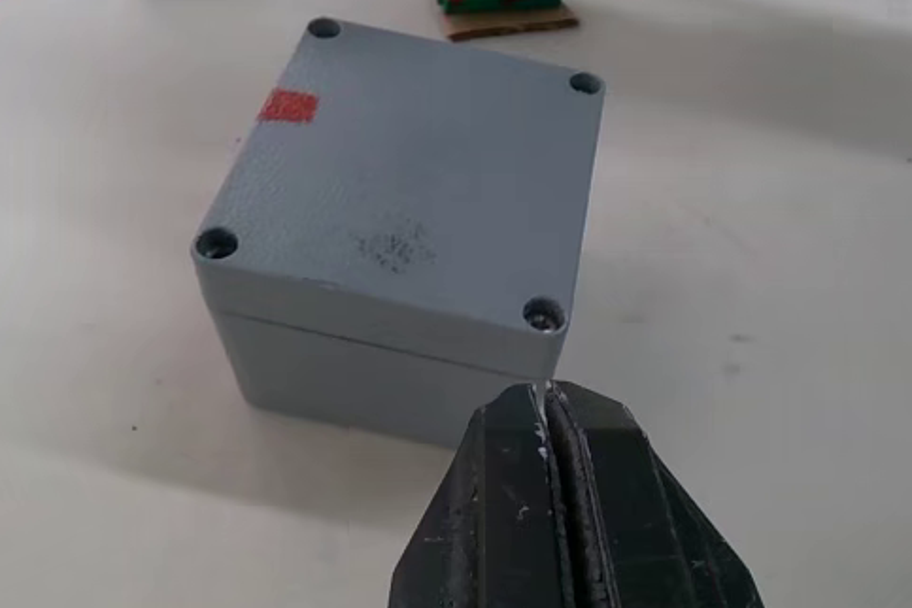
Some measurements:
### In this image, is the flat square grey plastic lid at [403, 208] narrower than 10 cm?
Yes.

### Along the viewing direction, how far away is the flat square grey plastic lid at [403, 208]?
Approx. 14.7 cm.

